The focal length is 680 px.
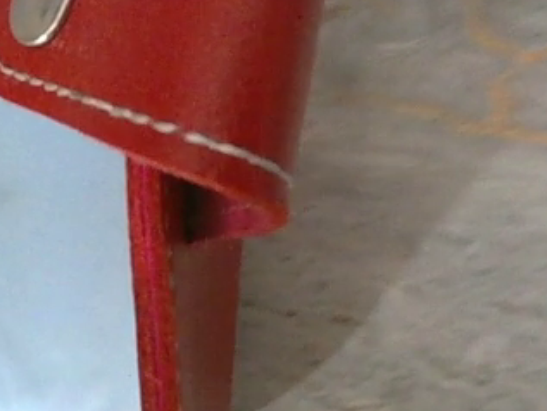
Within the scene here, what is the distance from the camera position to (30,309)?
0.477ft

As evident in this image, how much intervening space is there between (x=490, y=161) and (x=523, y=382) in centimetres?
4.0

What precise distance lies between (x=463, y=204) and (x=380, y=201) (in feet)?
0.048

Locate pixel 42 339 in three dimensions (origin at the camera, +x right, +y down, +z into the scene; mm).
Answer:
(-51, 30, 143)

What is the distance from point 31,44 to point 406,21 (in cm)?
9.4

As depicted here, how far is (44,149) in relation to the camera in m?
0.149

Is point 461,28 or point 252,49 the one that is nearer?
point 252,49

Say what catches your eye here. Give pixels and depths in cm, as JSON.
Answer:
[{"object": "card holder", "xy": [183, 23], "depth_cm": 5.3}]

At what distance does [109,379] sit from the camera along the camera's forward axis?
0.453 ft

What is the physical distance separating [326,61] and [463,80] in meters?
0.026

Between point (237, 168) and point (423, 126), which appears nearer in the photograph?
point (237, 168)

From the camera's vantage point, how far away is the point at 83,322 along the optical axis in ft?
0.464

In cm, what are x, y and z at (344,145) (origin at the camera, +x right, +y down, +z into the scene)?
(1.3, -1.2, 13.7)

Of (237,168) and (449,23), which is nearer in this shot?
(237,168)

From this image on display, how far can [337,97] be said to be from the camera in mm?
138

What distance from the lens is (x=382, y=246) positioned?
0.133 metres

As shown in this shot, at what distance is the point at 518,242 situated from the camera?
128 mm

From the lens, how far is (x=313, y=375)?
134 millimetres
